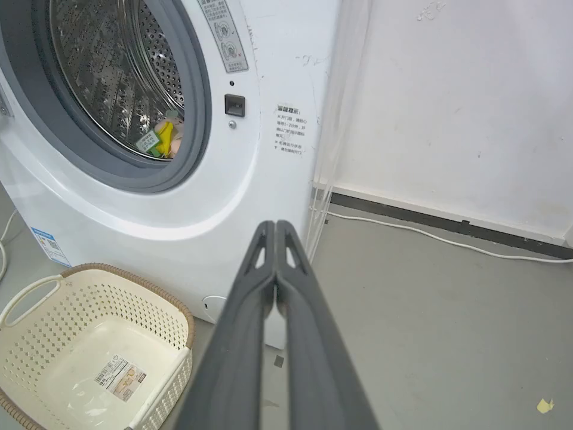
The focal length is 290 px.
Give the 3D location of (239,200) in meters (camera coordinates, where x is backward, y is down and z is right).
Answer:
(-0.366, -0.018, -0.061)

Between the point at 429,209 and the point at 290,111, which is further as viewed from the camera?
the point at 429,209

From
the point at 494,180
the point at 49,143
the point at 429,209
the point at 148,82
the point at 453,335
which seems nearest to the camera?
the point at 49,143

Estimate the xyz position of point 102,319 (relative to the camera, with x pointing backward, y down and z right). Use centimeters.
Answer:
(-59.2, 22.2, -39.0)

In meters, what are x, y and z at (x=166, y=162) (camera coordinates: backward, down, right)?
(-0.492, -0.091, -0.209)

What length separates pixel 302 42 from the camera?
0.240 meters

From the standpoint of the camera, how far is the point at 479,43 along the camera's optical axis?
0.625 metres

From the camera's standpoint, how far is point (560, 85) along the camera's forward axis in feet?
2.060

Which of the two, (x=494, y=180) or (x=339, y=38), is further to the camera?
(x=494, y=180)

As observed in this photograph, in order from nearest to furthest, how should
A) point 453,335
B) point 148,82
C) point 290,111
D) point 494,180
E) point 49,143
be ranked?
point 290,111, point 49,143, point 148,82, point 453,335, point 494,180

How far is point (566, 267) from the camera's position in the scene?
32.49 inches

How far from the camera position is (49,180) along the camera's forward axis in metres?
0.490

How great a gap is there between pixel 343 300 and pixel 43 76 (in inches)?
28.49

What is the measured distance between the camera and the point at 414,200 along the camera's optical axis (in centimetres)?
88.5

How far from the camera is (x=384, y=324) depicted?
66.7cm

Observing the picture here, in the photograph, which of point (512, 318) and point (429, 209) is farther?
point (429, 209)

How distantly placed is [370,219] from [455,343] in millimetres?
398

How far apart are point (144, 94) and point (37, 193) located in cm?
28.4

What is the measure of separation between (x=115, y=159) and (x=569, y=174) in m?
1.016

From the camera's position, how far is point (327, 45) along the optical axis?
237mm

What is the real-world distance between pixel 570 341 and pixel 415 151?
0.557 m

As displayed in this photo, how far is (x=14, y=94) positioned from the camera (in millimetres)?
402

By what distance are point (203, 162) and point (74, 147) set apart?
0.255 meters
